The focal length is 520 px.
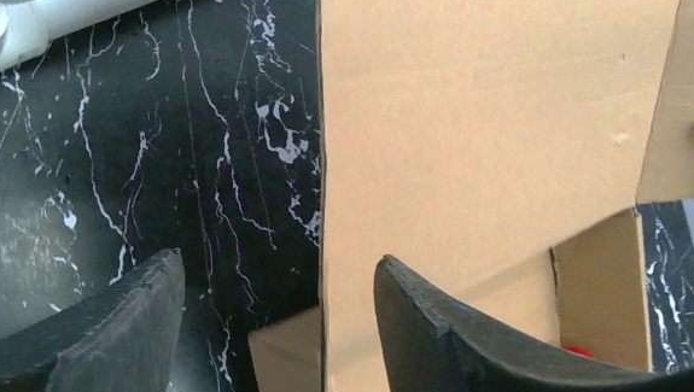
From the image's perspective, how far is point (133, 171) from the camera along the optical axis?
0.262m

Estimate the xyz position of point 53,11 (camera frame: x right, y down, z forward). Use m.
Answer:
(-0.135, -0.086, 0.227)

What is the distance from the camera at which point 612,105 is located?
0.291m

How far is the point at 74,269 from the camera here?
0.235m

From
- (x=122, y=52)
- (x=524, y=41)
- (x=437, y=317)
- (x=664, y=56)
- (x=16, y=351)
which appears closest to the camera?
(x=16, y=351)

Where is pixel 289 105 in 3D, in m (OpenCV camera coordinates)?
(-0.038, -0.058, 0.332)

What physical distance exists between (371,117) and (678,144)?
25.0cm

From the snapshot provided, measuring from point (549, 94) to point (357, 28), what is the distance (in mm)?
123

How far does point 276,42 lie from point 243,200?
0.110 meters

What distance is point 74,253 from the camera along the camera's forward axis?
0.774ft

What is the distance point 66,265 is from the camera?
233mm

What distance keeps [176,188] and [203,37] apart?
95 mm

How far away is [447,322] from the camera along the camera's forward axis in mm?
95

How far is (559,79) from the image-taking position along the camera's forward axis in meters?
0.247

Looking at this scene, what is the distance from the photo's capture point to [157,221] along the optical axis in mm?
265

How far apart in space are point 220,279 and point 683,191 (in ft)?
0.933

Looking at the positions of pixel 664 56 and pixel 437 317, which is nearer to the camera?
pixel 437 317

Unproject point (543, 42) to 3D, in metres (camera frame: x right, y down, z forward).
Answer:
(0.082, -0.065, 0.232)

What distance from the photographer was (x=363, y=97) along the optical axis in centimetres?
16.7

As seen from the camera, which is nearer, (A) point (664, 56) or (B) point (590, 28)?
(B) point (590, 28)

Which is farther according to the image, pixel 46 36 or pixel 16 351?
pixel 46 36

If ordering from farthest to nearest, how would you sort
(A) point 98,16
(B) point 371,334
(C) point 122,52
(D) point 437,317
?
(C) point 122,52 > (A) point 98,16 > (B) point 371,334 > (D) point 437,317

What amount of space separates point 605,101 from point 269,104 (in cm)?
18.4
